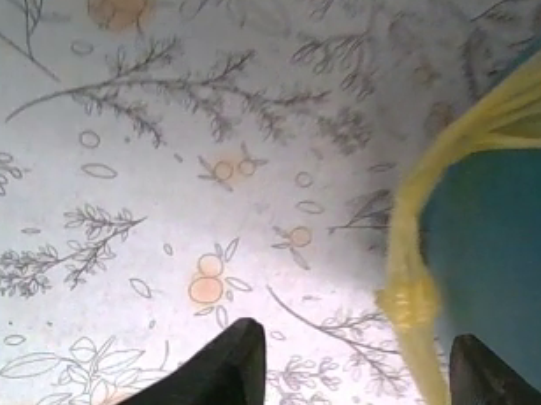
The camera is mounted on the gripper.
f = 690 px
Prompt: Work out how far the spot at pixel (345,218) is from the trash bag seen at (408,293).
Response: 52 mm

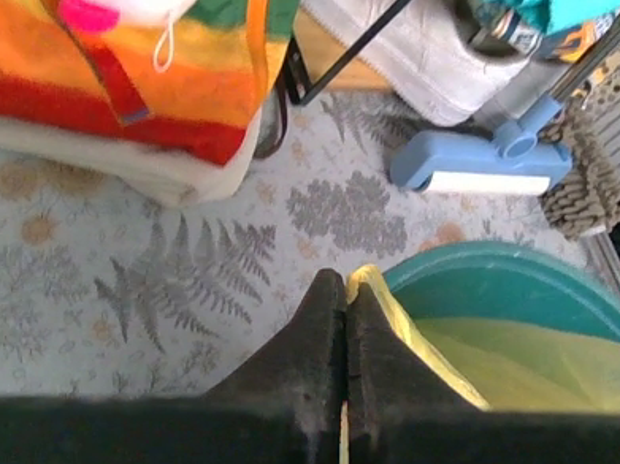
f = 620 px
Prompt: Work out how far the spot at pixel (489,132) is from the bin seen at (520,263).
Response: 426 mm

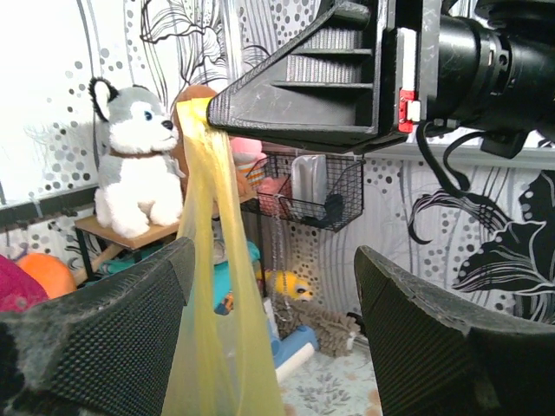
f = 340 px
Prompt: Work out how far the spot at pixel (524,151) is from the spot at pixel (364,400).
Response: 541 mm

